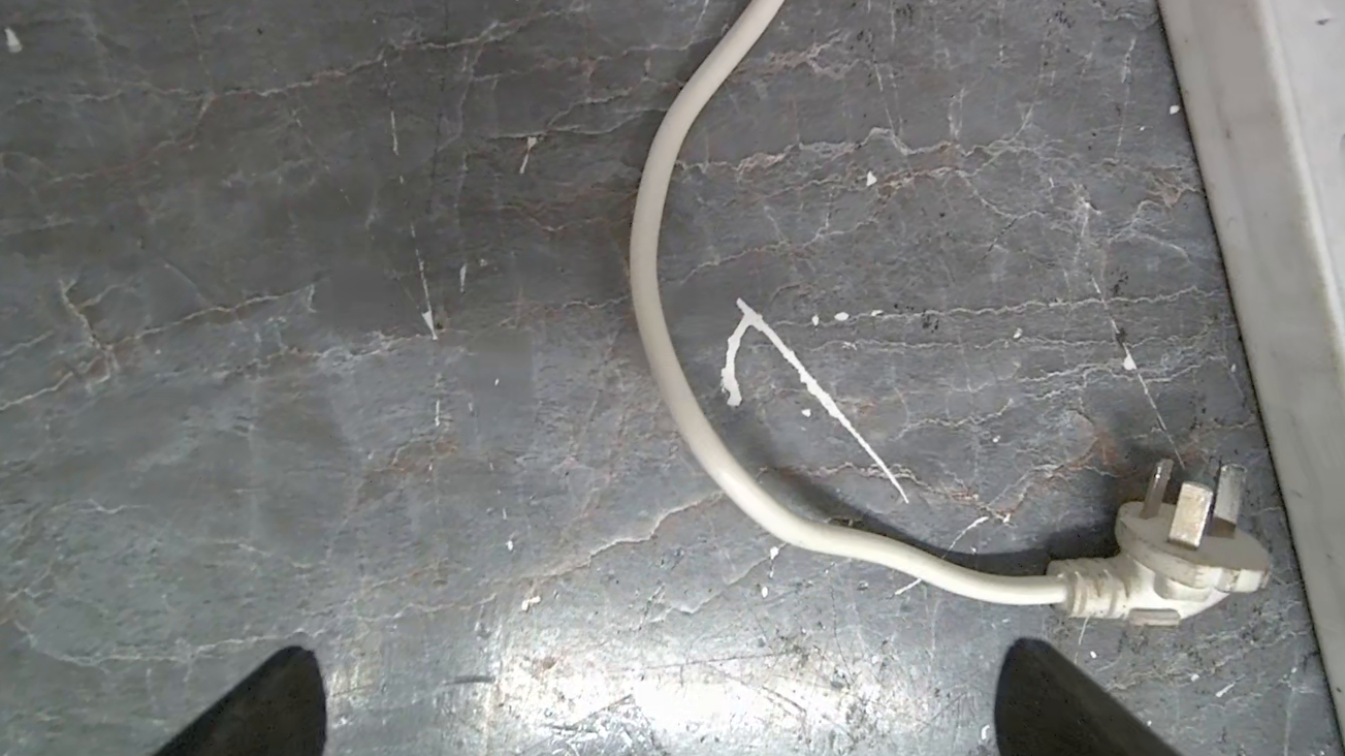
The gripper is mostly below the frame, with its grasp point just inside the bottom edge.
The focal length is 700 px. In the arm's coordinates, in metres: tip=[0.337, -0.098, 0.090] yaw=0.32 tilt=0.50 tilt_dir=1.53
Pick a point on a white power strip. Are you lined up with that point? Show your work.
White power strip: pixel (1260, 158)
Spot straight below the gripper: (597, 512)
Error right in the image ≈ 0.173 m
Error up in the image ≈ 0.083 m
Image right, in the arm's axes = (cos(yaw), sin(yaw)) = (cos(0.32), sin(0.32)) = (0.949, 0.315)
Image up, in the arm's axes = (-sin(yaw), cos(yaw)) = (-0.315, 0.949)
Move = error right * image right + error up * image up = 0.173 * (0.949, 0.315) + 0.083 * (-0.315, 0.949) = (0.138, 0.133) m
Goal = tip + move = (0.337, -0.098) + (0.138, 0.133) = (0.475, 0.035) m
Length of the move = sqrt(0.138^2 + 0.133^2) = 0.192 m
Lined up (within 0.02 m)? 0.192 >= 0.02, so no
